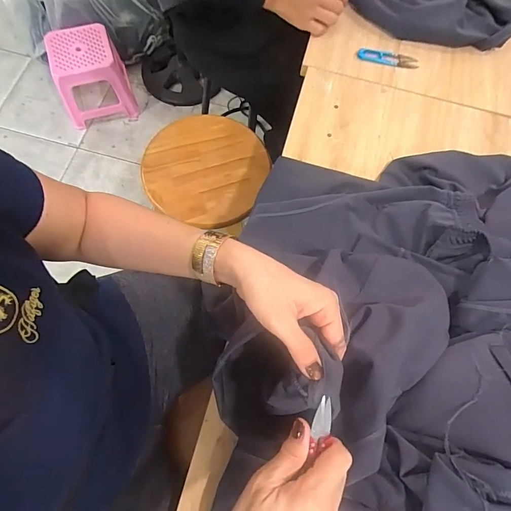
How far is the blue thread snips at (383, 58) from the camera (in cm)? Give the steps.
Edge pixels: (356, 53), (417, 63)
Physical size ≈ 12.4 cm
Size in the image = √((417 - 356)² + (63 - 53)²) = 62 px
Focal length ≈ 350 px
Depth = focal length × physical size / size in the image = 350 × 12.4 / 62 = 70.0 cm
